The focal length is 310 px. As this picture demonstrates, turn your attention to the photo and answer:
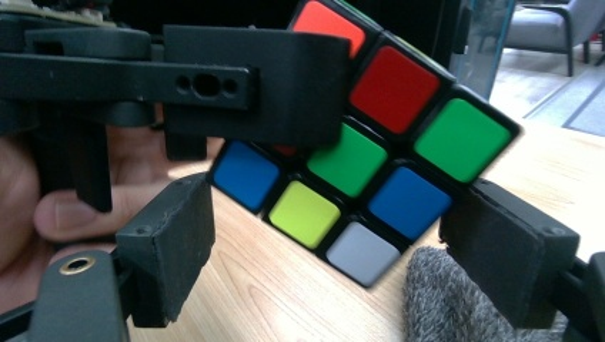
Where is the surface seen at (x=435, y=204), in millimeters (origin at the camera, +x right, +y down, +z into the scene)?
(27, 7, 61)

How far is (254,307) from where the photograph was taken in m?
0.228

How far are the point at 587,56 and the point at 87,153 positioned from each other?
3.741 metres

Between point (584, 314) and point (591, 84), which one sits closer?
point (584, 314)

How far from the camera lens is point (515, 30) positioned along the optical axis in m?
2.494

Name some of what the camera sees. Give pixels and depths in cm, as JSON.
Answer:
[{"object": "cloth", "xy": [448, 302], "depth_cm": 18.8}, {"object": "cube", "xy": [367, 175], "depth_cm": 6.1}]

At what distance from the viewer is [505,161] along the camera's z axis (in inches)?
14.57

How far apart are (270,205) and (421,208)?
3.1cm

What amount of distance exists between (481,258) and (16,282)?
5.87 inches

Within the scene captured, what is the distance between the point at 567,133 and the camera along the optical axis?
0.417 meters

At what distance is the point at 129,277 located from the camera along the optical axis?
7.5 centimetres

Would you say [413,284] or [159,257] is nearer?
[159,257]

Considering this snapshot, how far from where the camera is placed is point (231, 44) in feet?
0.169

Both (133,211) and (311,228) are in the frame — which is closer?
(311,228)

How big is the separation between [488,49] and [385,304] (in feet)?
6.038

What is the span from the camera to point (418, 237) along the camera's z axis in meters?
0.064

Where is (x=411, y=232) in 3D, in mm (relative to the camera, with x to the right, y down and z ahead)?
(23, 13, 64)

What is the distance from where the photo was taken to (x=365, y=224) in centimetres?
6.5
